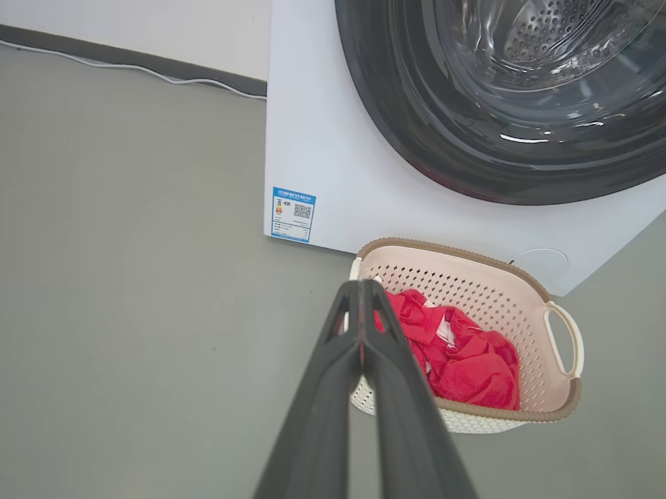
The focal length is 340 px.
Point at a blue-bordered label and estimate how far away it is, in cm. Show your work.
Location: (291, 203)
Opposite edges: (271, 211), (312, 218)
Size in the image = √((312 − 271)² + (218 − 211)²) = 42 px
True size ≈ 6.7 cm
Depth = focal length × true size / size in the image = 340 × 6.7 / 42 = 54.2 cm
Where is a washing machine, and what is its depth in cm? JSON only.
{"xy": [494, 127], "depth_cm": 41.2}
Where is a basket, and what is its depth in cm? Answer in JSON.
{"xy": [464, 279], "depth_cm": 53.7}
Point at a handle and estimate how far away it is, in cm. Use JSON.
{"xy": [553, 307], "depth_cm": 47.2}
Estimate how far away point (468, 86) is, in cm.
38.9
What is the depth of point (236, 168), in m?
0.706
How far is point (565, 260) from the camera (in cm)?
59.6
